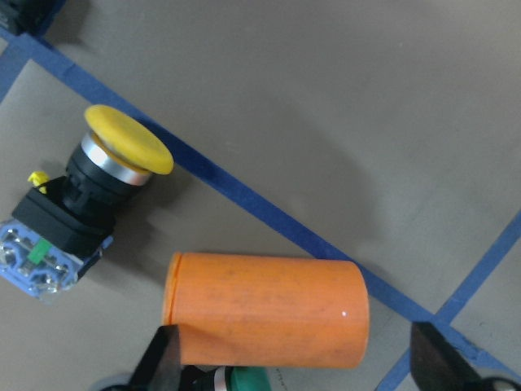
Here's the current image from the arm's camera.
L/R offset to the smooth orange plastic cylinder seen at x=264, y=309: 11mm left
